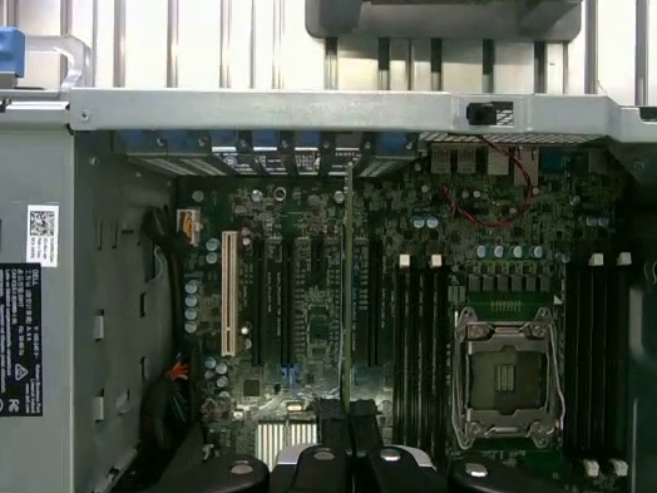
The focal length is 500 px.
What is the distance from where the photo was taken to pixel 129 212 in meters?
0.27

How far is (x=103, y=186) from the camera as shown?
0.23 meters

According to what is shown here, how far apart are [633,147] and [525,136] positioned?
4.28 inches

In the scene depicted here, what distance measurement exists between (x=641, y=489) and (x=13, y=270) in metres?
0.42

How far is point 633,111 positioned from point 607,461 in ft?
0.85

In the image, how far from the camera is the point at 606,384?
0.36 metres

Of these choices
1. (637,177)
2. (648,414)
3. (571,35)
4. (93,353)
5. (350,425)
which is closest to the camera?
(350,425)

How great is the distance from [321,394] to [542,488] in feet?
0.89

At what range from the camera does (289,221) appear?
35.1cm

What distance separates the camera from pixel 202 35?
0.36m

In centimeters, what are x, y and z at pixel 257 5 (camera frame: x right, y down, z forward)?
(-5.3, -18.0, 36.1)

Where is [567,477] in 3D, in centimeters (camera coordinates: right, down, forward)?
(17.4, 16.8, 36.4)

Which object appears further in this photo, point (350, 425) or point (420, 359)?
point (420, 359)

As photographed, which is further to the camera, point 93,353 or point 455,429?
point 455,429

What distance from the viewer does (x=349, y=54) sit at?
367 mm

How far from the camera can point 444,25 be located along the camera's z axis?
0.36m

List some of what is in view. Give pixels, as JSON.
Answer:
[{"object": "ram", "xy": [350, 277]}]

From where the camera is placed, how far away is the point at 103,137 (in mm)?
228
